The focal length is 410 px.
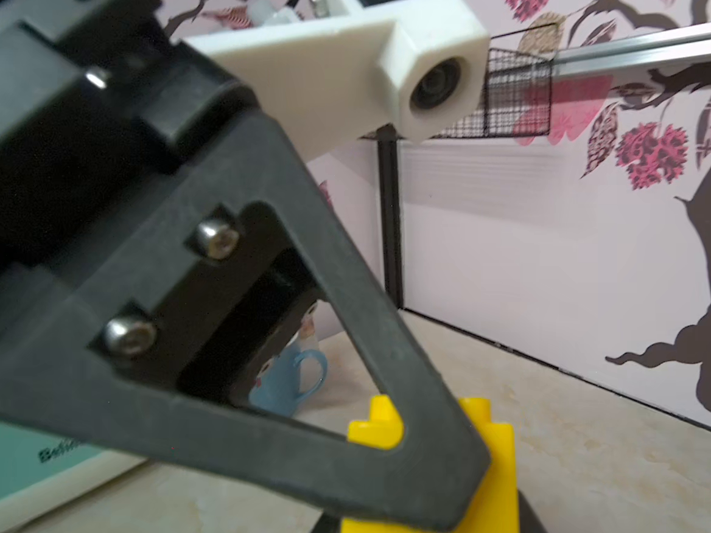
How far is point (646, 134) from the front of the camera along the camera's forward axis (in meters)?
0.47

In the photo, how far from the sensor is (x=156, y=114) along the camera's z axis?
0.08m

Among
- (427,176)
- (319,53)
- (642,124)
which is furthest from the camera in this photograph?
(427,176)

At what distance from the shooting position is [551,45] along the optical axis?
545 millimetres

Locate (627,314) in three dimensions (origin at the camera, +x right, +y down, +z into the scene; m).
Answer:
(0.386, 0.063, 0.520)

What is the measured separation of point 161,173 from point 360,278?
0.132 feet

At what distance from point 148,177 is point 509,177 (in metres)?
0.64

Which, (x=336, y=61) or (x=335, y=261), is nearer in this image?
(x=335, y=261)

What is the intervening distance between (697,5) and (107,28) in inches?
22.88

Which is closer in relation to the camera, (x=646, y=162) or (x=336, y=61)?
(x=336, y=61)

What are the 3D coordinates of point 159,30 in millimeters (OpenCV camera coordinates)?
(-35, -40, 84)

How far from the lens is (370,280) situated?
0.07 meters

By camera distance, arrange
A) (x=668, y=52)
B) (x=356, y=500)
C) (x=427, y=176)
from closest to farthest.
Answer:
1. (x=356, y=500)
2. (x=668, y=52)
3. (x=427, y=176)

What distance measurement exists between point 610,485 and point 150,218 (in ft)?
1.57

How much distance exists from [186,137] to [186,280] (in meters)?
0.02

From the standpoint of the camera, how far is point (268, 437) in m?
0.07

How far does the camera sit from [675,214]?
17.95 inches

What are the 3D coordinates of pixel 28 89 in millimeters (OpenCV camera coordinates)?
(-48, -25, 73)

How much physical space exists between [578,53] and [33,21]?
22.63 inches

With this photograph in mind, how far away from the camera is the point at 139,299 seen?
2.94 inches

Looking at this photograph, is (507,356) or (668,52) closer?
(668,52)

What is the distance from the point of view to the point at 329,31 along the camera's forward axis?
0.11 meters

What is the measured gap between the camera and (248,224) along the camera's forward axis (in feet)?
0.26
